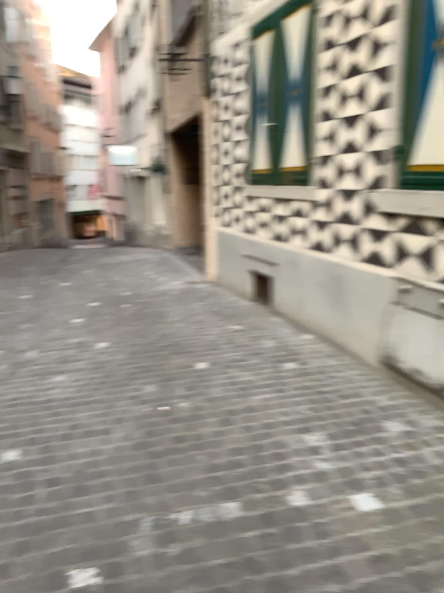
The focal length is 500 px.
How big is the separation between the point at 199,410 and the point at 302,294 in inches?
80.3

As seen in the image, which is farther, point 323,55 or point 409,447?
point 323,55

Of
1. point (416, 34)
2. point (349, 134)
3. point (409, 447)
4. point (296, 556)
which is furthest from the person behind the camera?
point (349, 134)

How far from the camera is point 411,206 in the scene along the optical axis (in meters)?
3.12

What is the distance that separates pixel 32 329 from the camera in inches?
192

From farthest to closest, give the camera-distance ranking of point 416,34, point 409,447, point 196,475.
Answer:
point 416,34
point 409,447
point 196,475

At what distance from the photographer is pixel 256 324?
4895mm

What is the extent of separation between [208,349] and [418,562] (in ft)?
8.32

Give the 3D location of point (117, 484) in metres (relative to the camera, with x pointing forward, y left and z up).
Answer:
(2.34, 0.49, -0.89)

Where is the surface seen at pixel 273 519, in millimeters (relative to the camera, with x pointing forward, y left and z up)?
(2078, -208, -932)

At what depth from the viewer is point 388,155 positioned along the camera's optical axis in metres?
3.35

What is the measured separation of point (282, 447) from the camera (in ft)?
8.58

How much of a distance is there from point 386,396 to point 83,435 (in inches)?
73.7

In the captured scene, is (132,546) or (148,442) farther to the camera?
(148,442)

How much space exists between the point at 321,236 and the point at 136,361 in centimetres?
188

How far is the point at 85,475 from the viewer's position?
2.43 metres

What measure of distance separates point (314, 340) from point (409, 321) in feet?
4.08

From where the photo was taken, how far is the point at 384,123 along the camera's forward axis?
336 cm

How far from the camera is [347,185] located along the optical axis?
152 inches

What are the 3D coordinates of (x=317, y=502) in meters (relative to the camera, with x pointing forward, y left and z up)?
(2.17, -0.41, -0.90)

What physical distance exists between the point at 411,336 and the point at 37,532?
2406 millimetres

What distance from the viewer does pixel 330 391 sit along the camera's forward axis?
328 cm

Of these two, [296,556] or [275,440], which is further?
[275,440]
